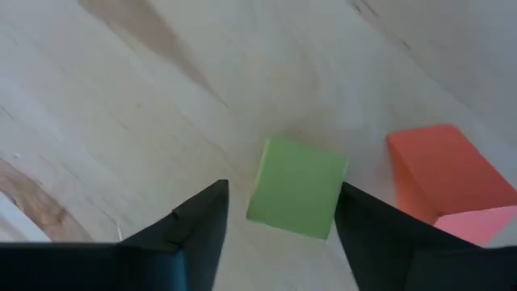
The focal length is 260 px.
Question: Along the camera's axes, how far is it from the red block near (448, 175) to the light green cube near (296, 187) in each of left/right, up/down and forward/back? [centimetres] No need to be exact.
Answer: 6 centimeters left; 0 centimeters down; 1 centimeter back.

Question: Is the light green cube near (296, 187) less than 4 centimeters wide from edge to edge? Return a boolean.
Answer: True

